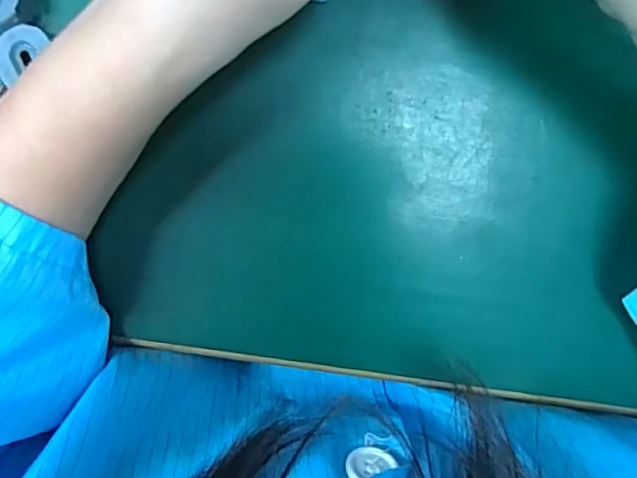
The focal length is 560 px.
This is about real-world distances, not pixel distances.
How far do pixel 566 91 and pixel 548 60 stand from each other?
0.016 meters

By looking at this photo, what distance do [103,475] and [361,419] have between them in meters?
0.099

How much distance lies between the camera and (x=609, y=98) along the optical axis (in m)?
0.233

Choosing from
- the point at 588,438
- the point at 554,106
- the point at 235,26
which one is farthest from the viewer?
the point at 554,106

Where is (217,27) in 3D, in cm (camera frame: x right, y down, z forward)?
(-3.1, -6.5, 16.7)

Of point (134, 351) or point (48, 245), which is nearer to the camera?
point (48, 245)

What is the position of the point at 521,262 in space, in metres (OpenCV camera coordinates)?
(0.096, 0.010, 0.267)

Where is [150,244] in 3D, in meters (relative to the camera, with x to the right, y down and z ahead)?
(-0.074, 0.002, 0.247)

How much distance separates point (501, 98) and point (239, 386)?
181 mm

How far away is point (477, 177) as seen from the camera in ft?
0.867

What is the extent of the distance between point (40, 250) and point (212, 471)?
0.094 m

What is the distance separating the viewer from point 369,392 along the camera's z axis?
0.275m

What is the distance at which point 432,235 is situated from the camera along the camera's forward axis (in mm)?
274

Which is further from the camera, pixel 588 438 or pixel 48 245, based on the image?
pixel 588 438

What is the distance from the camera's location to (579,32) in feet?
0.754

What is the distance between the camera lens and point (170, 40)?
6.55 inches

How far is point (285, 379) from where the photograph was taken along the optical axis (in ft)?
0.925

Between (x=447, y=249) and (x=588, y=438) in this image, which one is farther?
(x=447, y=249)

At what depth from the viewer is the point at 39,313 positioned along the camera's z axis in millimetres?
205

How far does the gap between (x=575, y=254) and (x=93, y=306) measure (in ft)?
0.691

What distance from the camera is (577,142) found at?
0.246m

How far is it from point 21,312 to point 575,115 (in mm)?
235

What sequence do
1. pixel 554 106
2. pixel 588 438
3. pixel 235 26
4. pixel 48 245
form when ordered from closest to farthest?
pixel 235 26, pixel 48 245, pixel 588 438, pixel 554 106
